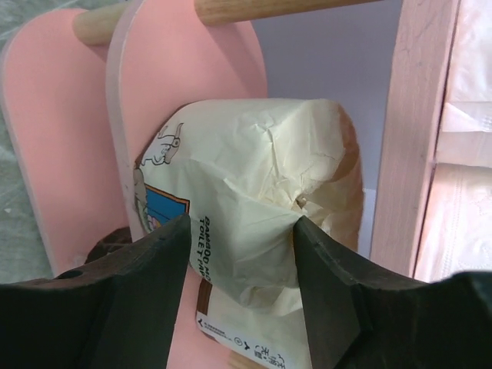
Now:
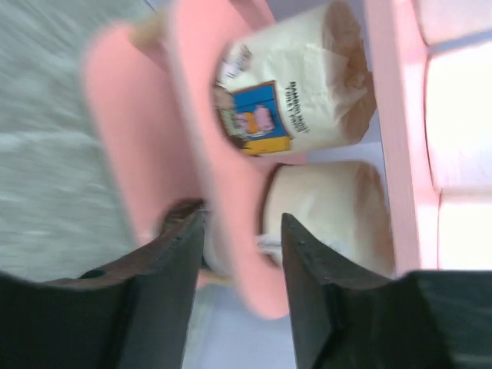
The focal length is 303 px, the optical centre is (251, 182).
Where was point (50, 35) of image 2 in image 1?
out of view
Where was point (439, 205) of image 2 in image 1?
hidden
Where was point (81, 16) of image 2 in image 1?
out of view
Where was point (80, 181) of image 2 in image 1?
out of view
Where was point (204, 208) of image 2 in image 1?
hidden
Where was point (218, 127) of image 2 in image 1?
hidden
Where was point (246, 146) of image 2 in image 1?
hidden
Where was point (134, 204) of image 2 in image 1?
[52, 235]
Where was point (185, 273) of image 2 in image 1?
on the gripper
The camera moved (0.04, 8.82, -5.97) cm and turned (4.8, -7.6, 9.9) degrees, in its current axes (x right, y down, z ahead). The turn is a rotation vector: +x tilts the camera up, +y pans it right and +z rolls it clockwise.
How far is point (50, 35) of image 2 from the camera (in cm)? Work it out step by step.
In image 1: out of view, so can't triangulate
Depth by eye ≈ 35.1 cm
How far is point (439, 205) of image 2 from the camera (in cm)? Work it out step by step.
In image 1: hidden, so can't triangulate
Depth by eye ≈ 25.8 cm
